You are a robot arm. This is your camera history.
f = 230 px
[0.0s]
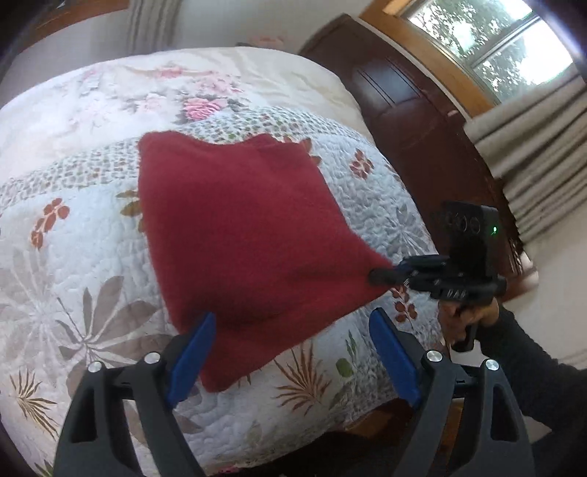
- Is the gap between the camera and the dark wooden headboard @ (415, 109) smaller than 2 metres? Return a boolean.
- true
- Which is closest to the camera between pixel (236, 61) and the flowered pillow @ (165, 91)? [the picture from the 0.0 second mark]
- the flowered pillow @ (165, 91)
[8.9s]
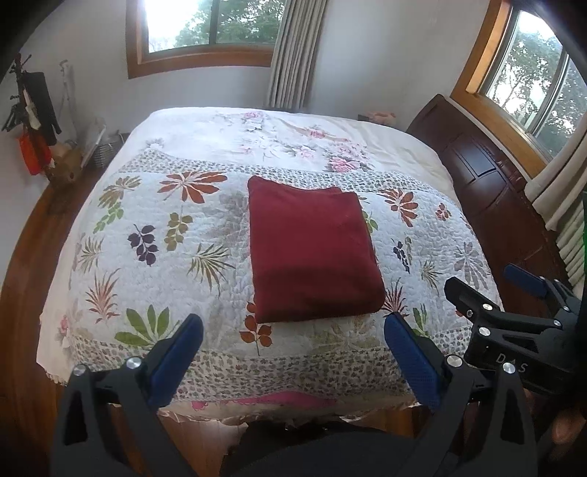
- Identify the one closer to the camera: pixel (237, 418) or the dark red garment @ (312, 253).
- the dark red garment @ (312, 253)
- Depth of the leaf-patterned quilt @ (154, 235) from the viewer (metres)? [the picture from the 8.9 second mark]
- approximately 0.425 metres
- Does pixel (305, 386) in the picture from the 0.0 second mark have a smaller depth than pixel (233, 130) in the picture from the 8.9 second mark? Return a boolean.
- true
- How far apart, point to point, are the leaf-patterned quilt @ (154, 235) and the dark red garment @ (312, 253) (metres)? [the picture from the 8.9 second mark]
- approximately 0.345 metres
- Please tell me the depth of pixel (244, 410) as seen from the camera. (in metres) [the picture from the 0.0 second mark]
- approximately 0.206 metres
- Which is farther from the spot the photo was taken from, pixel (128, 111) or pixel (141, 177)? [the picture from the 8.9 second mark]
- pixel (128, 111)
